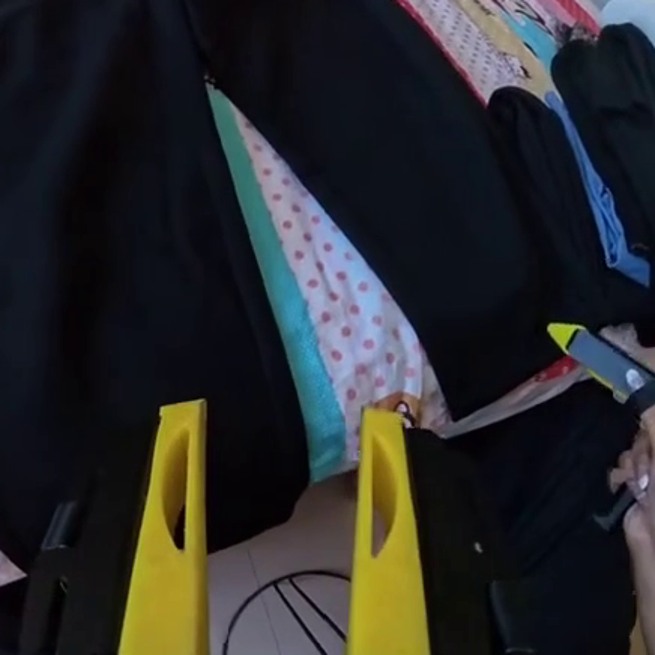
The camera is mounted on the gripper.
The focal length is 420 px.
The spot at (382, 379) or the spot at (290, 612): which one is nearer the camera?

The spot at (382, 379).

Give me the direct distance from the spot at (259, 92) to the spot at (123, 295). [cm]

28.1 cm.

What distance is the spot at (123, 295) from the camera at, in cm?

30.7 cm.

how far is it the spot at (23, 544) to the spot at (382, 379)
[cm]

32.9 cm.

